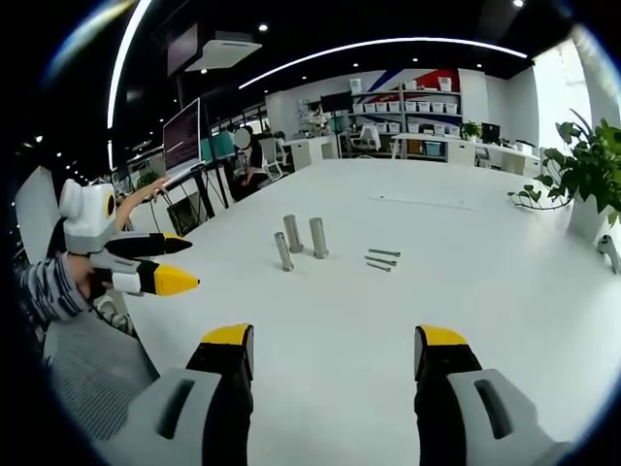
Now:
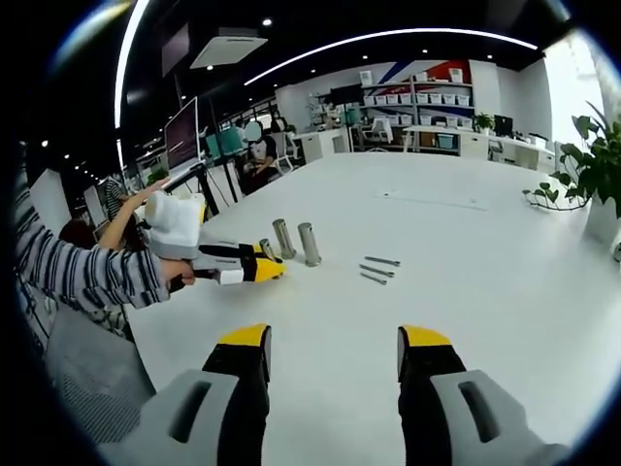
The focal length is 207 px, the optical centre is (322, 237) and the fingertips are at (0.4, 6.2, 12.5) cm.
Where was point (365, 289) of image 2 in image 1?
[371, 278]
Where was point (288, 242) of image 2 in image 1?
[297, 236]
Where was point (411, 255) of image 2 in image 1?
[410, 250]
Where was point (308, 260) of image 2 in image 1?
[316, 253]
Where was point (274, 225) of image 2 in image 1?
[284, 220]
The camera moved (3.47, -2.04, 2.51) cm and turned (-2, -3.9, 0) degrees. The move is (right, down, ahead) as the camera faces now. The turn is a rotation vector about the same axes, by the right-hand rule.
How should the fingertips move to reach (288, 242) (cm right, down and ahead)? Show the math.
Match in image 1: (297, 236)
Lens distortion: small
With the camera's turn undone = (297, 236) rotated by (2, 3.9, 0) degrees = (311, 229)
Parallax in x = 311 - 288 = 23 px
Pixels from centre = 311 - 322 = -11 px
Depth = (focal length * move right - pixels from centre * move ahead) / parallax = (207 * 3.47 - (-11) * 2.51) / 23 = (718.29 - (-27.61)) / 23 = 745.9 / 23 = 32.4 cm
Right of the camera = (x - centre x) * depth / focal length = (288 - 322) * 32.4 / 207 = -5.3 cm
Down from the camera = (y - centre y) * depth / focal length = (242 - 237) * 32.4 / 207 = 0.8 cm
From the fingertips = (right, down, depth) - fingertips = (-5.3, 0.8, 32.4) - (0.4, 6.2, 12.5) = (-5.7, -5.4, 19.9) cm
Between the fingers? no
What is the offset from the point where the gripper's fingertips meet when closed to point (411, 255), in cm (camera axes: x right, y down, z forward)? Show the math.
Match in image 1: (410, 250)
Lens distortion: small
With the camera's turn undone = (410, 250) rotated by (2, 3.9, 0) degrees = (427, 243)
Parallax in x = 427 - 411 = 16 px
Pixels from centre = 427 - 322 = 105 px
Depth = (focal length * move right - pixels from centre * move ahead) / parallax = (207 * 3.47 - 105 * 2.51) / 16 = (718.29 - 263.55) / 16 = 454.74 / 16 = 28.4 cm
Right of the camera ~ 13.1 cm
Down from the camera ~ 2.6 cm
From the fingertips = (right, down, depth) - fingertips = (13.1, 2.6, 28.4) - (0.4, 6.2, 12.5) = (12.7, -3.6, 15.9) cm
Between the fingers? no
